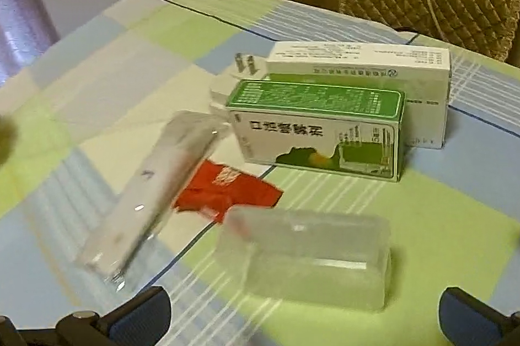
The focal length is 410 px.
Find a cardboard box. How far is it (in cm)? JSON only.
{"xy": [312, 126], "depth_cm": 25.4}
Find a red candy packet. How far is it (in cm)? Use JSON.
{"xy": [217, 188], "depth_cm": 27.3}
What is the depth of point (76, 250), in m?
0.272
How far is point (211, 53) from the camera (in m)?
0.411
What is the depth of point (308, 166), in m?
0.287
